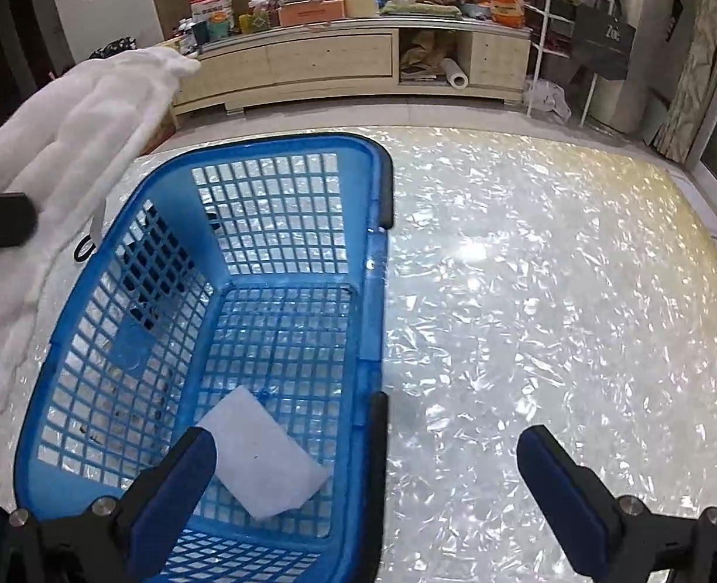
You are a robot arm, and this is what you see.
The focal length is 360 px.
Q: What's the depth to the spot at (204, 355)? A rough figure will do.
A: 0.28 m
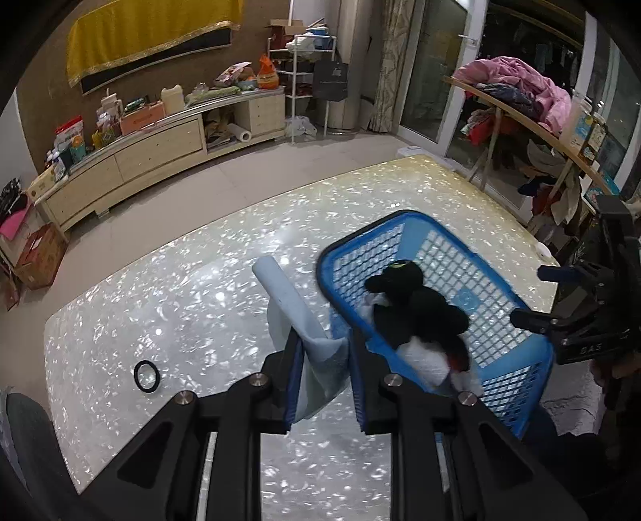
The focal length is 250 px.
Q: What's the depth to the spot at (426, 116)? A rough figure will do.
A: 1.81 m
